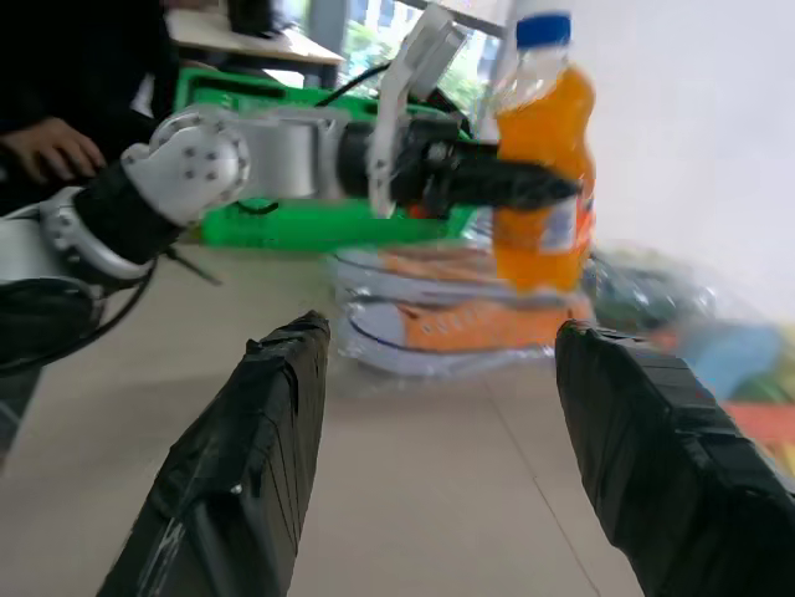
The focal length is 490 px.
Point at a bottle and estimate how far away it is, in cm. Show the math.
Position in the image: (542, 105)
Edge pixels: (499, 152), (588, 152)
Apparent span = 588 - 499 = 89 px
Physical span ≈ 5.0 cm
Distance from the camera = focal length × physical span / apparent span = 490 × 5.0 / 89 = 27.5 cm
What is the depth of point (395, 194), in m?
0.300
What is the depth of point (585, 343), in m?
0.087
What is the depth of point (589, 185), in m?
0.289
